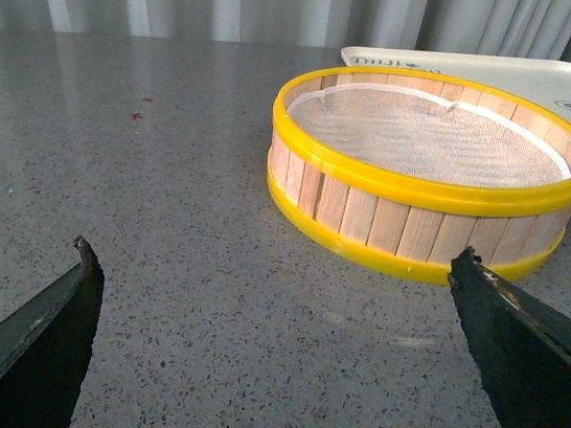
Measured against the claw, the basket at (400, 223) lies right.
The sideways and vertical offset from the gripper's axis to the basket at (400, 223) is 0.084 m right and 0.068 m down.
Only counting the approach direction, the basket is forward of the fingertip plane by 0.115 m.
